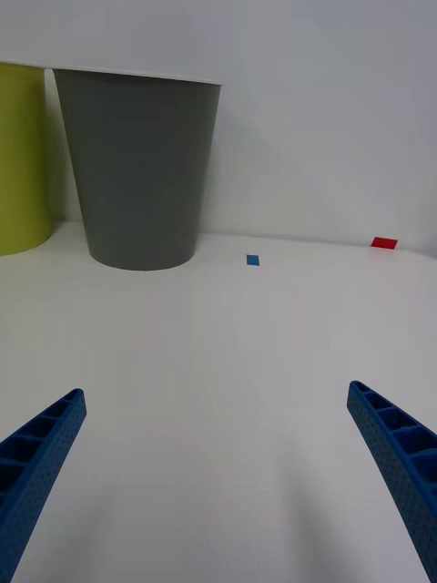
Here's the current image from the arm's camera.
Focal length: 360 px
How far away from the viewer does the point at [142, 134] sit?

Approximately 39.2 centimeters

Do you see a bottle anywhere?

No

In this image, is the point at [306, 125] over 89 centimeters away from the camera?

No

